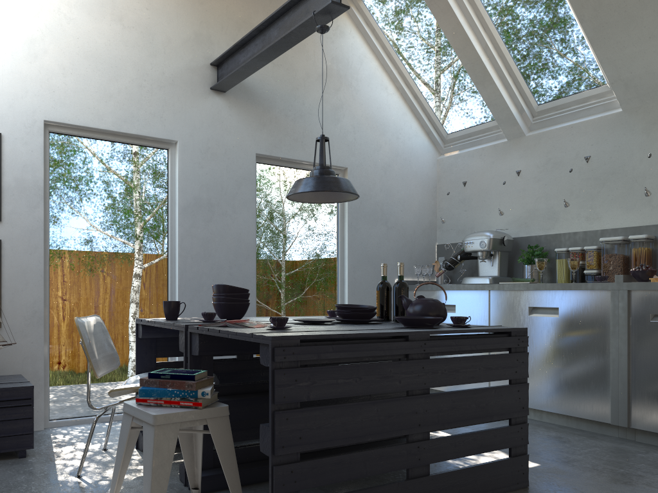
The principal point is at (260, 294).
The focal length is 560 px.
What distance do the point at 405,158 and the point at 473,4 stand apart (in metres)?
1.48

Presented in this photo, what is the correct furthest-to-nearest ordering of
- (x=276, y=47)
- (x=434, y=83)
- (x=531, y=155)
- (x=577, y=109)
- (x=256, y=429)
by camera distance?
(x=434, y=83) > (x=531, y=155) > (x=577, y=109) > (x=276, y=47) > (x=256, y=429)

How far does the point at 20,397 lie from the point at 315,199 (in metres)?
2.11

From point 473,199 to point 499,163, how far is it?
40cm

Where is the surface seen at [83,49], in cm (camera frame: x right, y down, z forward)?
(-123, -174, 398)

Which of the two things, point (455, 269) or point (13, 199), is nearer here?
point (13, 199)

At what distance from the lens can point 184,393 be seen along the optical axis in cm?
221

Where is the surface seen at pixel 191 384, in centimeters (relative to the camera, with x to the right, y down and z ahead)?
(-27, 35, 219)

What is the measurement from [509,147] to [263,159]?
2.24m

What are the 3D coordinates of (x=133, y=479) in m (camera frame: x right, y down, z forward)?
(-0.65, 0.94, 2.85)

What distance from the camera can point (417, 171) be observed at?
564 cm

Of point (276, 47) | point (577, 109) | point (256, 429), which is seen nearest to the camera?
point (256, 429)

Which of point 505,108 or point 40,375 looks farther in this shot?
point 505,108

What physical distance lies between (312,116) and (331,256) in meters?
1.26

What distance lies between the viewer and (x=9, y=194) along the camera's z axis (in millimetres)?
3741

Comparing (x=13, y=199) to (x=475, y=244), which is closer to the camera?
(x=13, y=199)

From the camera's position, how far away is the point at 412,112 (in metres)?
5.61

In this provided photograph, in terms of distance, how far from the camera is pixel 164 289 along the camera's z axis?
14.4 ft

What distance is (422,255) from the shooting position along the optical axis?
18.6 ft

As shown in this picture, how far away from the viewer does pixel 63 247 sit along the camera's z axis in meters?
4.00

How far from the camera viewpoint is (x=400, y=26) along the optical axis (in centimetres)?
507

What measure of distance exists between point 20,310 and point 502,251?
3.91m

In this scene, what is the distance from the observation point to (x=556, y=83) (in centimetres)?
457
